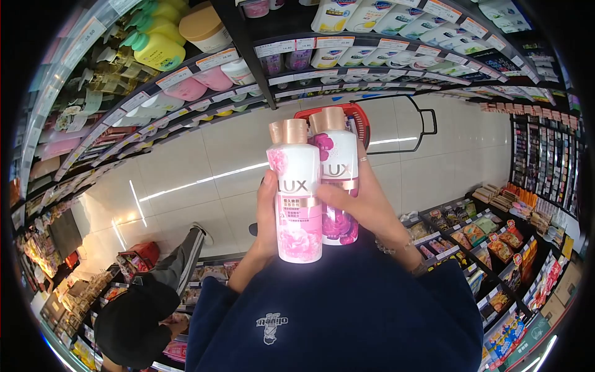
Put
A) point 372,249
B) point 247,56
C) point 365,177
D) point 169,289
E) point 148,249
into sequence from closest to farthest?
point 365,177 → point 372,249 → point 247,56 → point 169,289 → point 148,249

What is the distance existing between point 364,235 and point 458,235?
1.535 metres

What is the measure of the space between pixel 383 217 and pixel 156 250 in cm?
222.0

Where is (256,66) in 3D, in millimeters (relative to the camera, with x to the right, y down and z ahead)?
(-117, -345, 407)

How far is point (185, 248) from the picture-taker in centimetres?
120.2

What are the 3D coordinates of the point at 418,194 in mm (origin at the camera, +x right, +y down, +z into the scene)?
(1156, -18, 1628)

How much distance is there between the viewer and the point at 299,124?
19.8 centimetres

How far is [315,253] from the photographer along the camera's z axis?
0.761ft

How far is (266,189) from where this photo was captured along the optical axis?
0.208 meters

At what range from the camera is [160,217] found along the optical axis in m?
1.524

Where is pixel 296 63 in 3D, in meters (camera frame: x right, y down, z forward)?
(-0.015, -0.445, 0.524)

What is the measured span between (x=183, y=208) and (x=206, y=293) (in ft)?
5.037

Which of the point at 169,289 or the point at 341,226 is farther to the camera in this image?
the point at 169,289

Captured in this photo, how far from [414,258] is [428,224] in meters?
1.604

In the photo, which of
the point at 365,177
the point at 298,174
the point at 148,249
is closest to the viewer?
the point at 298,174

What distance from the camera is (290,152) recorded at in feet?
0.657

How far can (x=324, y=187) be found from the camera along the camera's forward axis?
7.97 inches

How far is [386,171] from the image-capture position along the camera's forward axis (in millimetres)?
1504

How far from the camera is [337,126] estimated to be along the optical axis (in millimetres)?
211

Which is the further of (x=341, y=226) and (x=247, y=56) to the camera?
(x=247, y=56)

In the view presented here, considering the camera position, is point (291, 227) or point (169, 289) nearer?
point (291, 227)

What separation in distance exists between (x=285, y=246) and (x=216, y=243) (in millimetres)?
1597

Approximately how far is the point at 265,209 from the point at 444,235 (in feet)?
5.379
